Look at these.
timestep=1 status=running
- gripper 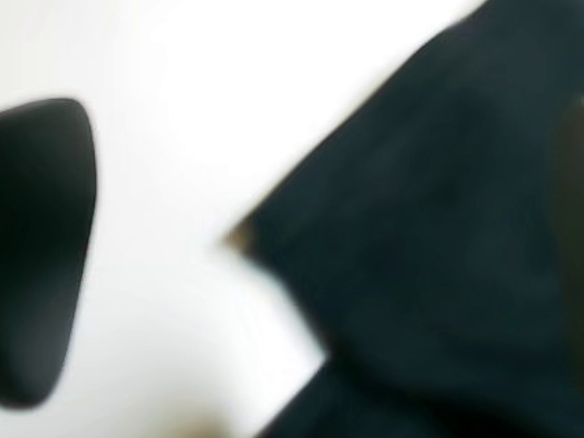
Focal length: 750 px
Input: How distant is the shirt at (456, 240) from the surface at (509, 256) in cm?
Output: That's roughly 1.6 centimeters.
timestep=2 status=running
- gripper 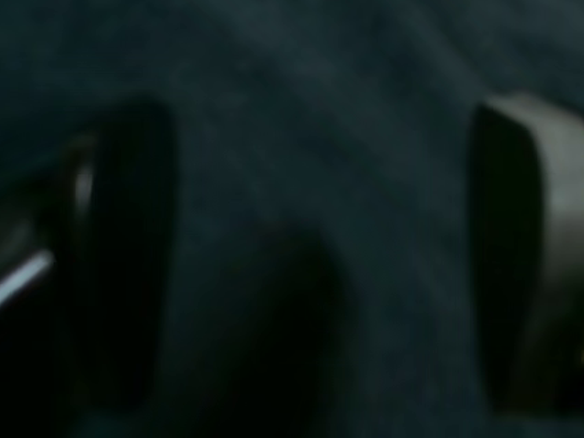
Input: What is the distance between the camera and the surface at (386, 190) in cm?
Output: Depth: 15.3 centimeters.
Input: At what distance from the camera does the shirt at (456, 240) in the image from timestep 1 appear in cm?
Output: Estimated at 21.2 centimeters.
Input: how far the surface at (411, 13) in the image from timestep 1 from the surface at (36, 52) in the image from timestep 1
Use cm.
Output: That's roughly 12.0 centimeters.
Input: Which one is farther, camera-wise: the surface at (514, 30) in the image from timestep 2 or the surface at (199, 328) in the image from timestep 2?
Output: The surface at (514, 30) in the image from timestep 2 is farther.
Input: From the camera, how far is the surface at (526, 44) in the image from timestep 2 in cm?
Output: I'd say 16.8 centimeters.
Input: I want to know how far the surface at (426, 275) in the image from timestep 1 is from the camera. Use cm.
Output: Roughly 20.6 centimeters from the viewpoint.
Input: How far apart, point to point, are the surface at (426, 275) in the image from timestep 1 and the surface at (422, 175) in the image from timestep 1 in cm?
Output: I get 3.2 centimeters.
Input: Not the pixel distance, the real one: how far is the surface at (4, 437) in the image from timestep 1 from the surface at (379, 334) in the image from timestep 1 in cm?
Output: Roughly 9.2 centimeters in a straight line.
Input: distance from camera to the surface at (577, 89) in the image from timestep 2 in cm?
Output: It's 17.4 centimeters away.
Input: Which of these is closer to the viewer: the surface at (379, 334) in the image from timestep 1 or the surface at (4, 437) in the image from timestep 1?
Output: That would be the surface at (4, 437) in the image from timestep 1.
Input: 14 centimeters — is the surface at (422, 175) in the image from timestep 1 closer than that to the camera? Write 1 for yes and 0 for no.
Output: 0
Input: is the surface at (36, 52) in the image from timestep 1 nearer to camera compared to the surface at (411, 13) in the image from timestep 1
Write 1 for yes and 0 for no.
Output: 1
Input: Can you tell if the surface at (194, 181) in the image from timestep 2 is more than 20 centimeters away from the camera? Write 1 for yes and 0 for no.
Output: 0
